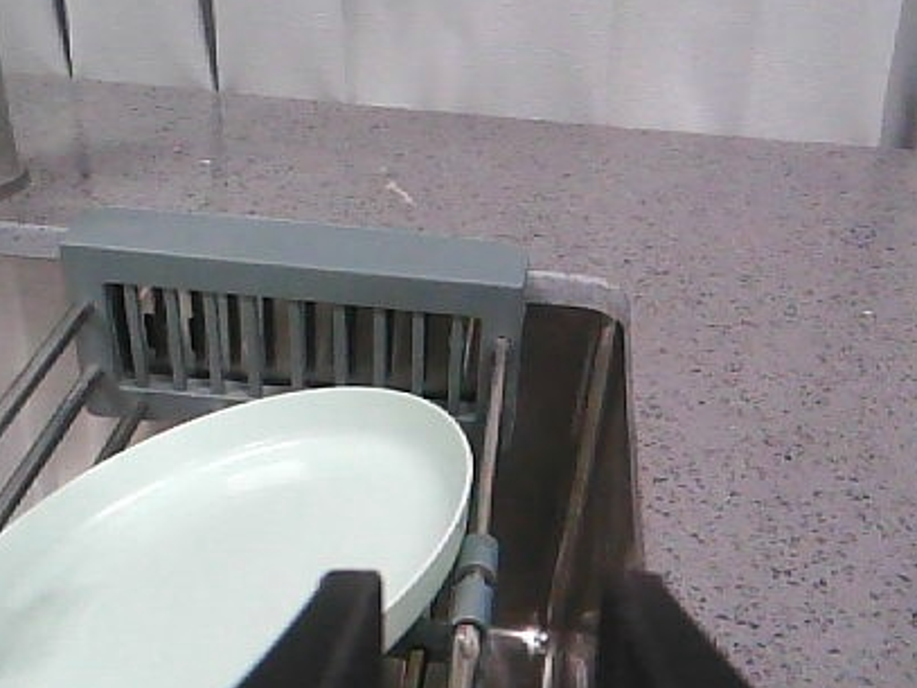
side offset from the gripper to the plate	5.1 in left
lens-to-plate distance	14.3 in
